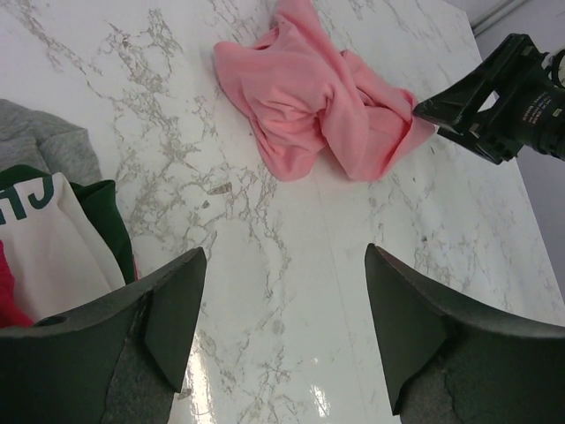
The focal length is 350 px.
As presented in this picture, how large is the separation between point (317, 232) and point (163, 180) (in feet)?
0.525

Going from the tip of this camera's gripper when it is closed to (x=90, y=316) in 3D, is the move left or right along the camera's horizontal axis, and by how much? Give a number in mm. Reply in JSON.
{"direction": "left", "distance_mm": 43}

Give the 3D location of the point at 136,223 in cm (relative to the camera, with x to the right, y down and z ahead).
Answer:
(-11.8, 0.8, 26.9)

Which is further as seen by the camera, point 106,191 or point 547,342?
point 106,191

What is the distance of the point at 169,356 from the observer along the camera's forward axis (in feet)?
0.340

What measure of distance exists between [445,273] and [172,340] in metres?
0.429

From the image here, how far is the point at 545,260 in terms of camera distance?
626 mm

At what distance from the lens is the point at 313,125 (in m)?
0.343

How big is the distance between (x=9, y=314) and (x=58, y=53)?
220 millimetres

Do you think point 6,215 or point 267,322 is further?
point 267,322

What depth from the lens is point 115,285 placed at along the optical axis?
7.43 inches

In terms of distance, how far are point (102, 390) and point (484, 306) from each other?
0.290ft

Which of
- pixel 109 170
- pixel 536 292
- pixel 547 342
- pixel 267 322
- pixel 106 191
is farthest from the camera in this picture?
pixel 536 292

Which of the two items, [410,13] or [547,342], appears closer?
[547,342]

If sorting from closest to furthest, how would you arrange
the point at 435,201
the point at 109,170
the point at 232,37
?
1. the point at 109,170
2. the point at 232,37
3. the point at 435,201

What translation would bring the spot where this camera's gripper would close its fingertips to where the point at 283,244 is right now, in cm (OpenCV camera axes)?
(-0.2, 1.1, 18.7)

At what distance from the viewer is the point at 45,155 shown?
0.233 meters

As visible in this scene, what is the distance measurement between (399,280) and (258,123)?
0.272 m

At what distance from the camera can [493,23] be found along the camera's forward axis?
29.73 inches

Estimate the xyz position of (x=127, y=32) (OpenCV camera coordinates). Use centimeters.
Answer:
(-14.4, -16.3, 30.8)

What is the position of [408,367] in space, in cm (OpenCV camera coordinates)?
(3.4, 4.4, 9.7)

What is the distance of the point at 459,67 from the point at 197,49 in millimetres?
530

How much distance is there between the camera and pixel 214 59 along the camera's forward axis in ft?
1.153

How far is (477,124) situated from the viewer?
13.40 inches

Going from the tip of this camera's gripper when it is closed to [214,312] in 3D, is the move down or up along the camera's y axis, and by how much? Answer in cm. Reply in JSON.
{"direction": "down", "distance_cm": 6.2}

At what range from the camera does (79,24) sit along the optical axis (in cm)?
28.7

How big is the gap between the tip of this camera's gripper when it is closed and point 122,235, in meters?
0.116
